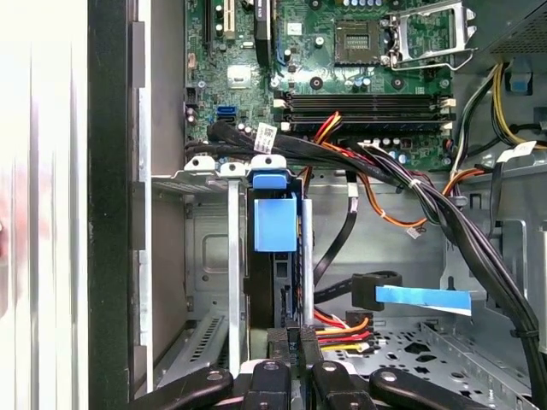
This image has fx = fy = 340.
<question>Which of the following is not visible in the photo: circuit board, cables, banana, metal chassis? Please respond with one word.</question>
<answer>Banana</answer>
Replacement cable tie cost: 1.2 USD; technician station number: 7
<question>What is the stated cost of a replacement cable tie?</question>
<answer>1.2 USD</answer>
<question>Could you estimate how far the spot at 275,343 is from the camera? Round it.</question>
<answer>roughly 14 centimetres</answer>
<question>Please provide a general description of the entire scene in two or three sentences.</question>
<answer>The photo looks into an open metal computer chassis containing a green circuit board, bundles of black and coloured cables, and metal brackets. A blue plastic part is located near the centre, and a strip of blue material lies to its right. Black gripper parts are visible at the bottom edge of the image.</answer>
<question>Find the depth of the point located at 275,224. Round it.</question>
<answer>roughly 17 centimetres</answer>
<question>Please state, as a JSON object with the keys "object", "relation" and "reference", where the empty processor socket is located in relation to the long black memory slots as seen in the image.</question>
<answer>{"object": "empty processor socket", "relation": "above", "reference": "long black memory slots"}</answer>
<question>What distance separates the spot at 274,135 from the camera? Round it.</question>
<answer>roughly 23 centimetres</answer>
